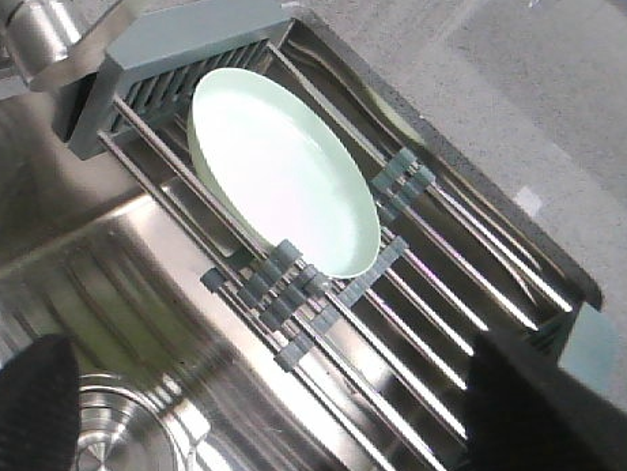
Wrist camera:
Looking through the wrist camera, on which side of the gripper would you find the tap: right or left?
left
If someone wants the gripper to back off from the tap, which way, right or left, should they move it in the camera's view?
right
